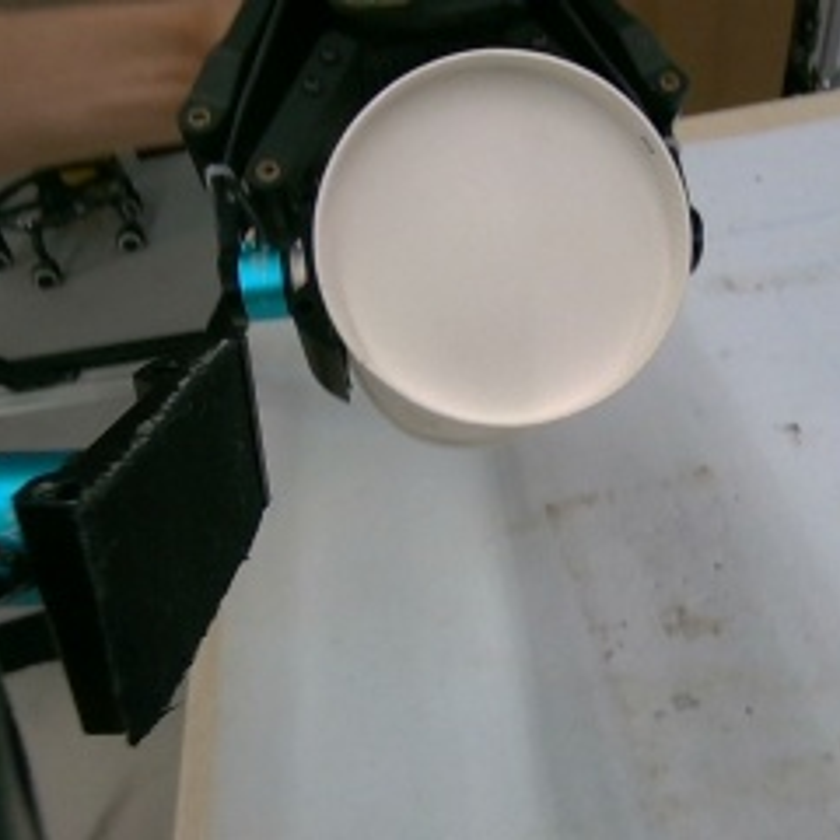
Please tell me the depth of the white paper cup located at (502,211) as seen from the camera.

around 13.3 centimetres

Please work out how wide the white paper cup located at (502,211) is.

around 6.5 centimetres

